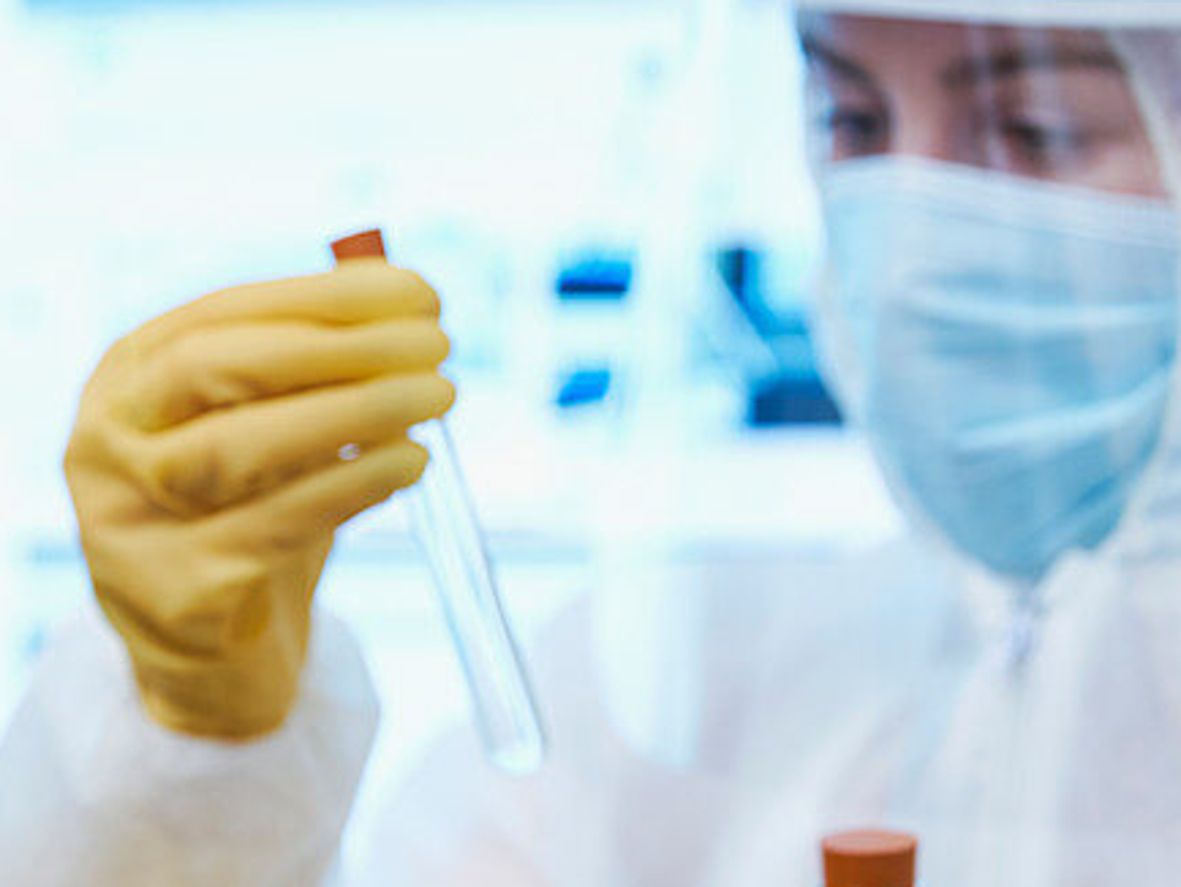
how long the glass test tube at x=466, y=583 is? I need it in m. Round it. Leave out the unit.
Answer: 0.15
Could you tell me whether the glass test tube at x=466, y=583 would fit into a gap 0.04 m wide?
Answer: yes
